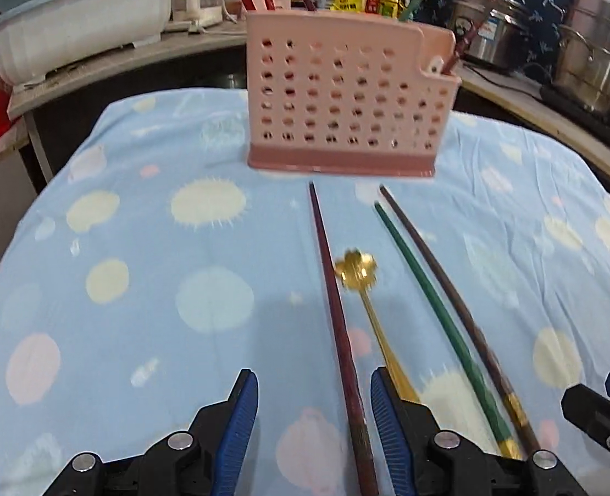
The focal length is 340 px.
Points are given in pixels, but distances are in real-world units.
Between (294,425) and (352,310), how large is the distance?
0.259 ft

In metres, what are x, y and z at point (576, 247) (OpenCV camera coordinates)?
(0.268, -0.010, 0.257)

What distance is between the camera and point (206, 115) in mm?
376

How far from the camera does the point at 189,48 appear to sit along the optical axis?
0.535 metres

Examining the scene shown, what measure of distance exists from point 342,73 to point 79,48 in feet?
1.903

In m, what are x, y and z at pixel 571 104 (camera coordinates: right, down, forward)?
(0.635, -0.376, 0.579)

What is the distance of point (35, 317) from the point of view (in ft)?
0.567

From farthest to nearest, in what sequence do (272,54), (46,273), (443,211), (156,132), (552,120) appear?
1. (552,120)
2. (156,132)
3. (443,211)
4. (272,54)
5. (46,273)

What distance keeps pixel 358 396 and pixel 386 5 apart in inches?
49.83

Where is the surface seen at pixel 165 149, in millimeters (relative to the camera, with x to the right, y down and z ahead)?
(-147, -107, 328)

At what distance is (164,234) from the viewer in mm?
236

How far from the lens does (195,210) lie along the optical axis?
0.258 m

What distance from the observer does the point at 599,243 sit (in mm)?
270

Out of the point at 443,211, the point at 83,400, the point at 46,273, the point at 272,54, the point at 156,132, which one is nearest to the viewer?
the point at 83,400

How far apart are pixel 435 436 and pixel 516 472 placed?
26mm

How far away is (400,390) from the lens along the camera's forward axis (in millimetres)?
160

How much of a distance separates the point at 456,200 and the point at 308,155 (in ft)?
0.464

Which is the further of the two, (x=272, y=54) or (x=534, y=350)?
(x=272, y=54)

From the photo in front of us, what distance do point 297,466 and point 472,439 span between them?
93mm

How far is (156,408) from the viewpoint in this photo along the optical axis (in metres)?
0.146

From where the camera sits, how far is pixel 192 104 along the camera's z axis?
0.404m

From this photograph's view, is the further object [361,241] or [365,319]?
[361,241]

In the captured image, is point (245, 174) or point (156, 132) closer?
point (245, 174)
